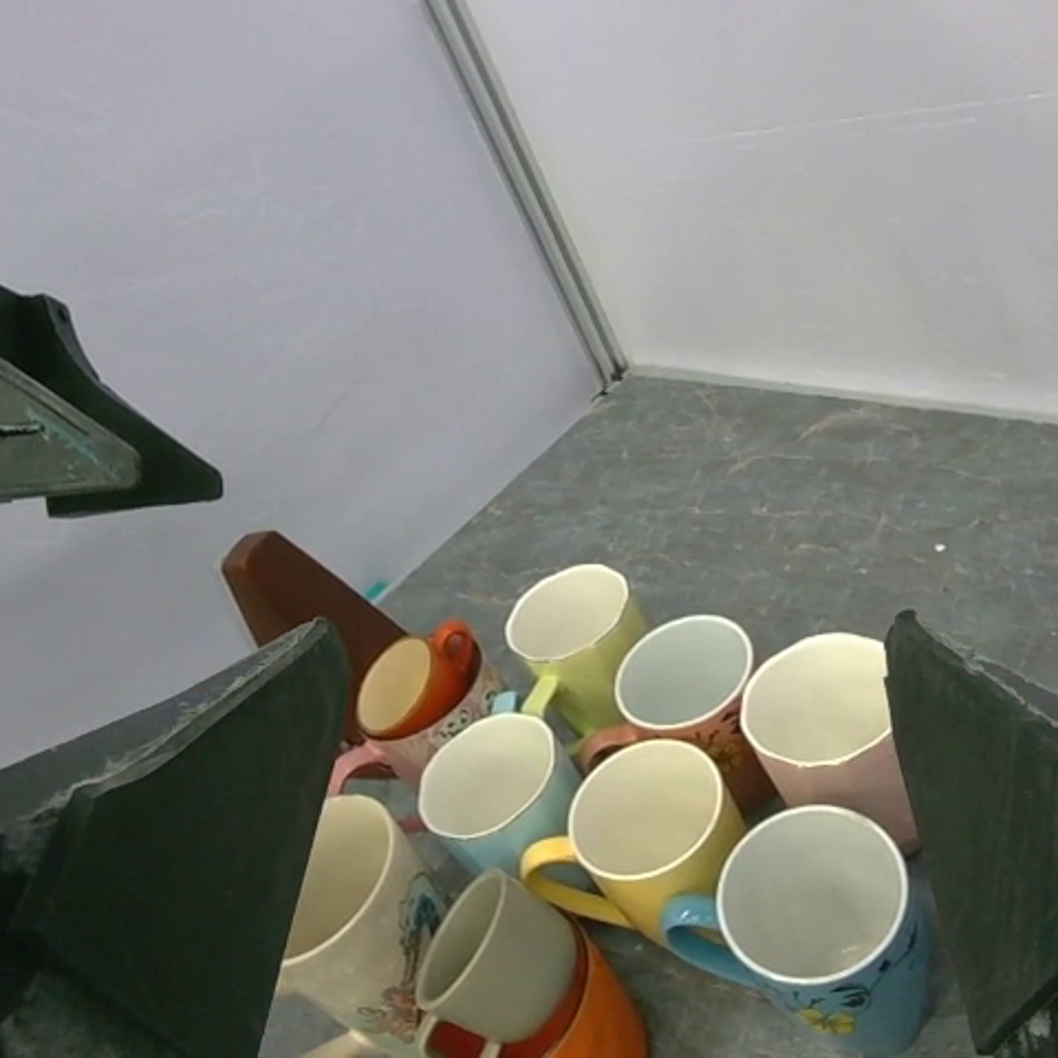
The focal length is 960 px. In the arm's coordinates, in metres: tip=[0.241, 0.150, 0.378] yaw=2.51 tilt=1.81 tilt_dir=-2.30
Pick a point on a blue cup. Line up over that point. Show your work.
Blue cup: pixel (812, 913)
Where the gripper would land: below the picture
Error right in the picture ≈ -0.028 m
Error up in the picture ≈ 0.135 m
Picture right, in the arm's axes = (cos(yaw), sin(yaw)) = (cos(2.51), sin(2.51)) = (-0.807, 0.590)
Picture up, in the arm's axes = (-sin(yaw), cos(yaw)) = (-0.590, -0.807)
Move = error right × picture right + error up × picture up = -0.028 × (-0.807, 0.590) + 0.135 × (-0.590, -0.807) = (-0.057, -0.125) m
Goal = tip + move = (0.241, 0.150) + (-0.057, -0.125) = (0.184, 0.025) m
Length of the move = √((-0.057)² + (-0.125)²) = 0.137 m
Lined up before the move (within 0.02 m)? 0.137 ≥ 0.02, so no
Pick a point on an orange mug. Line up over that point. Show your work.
Orange mug: pixel (417, 682)
Where the gripper would land: below the picture
Error right in the picture ≈ -0.226 m
Error up in the picture ≈ 0.295 m
Picture right, in the arm's axes = (cos(yaw), sin(yaw)) = (cos(2.51), sin(2.51)) = (-0.807, 0.590)
Picture up, in the arm's axes = (-sin(yaw), cos(yaw)) = (-0.590, -0.807)
Move = error right × picture right + error up × picture up = -0.226 × (-0.807, 0.590) + 0.295 × (-0.590, -0.807) = (0.008, -0.371) m
Goal = tip + move = (0.241, 0.150) + (0.008, -0.371) = (0.249, -0.221) m
Length of the move = √(0.008² + (-0.371)²) = 0.371 m
Lined up before the move (within 0.02 m)? 0.371 ≥ 0.02, so no
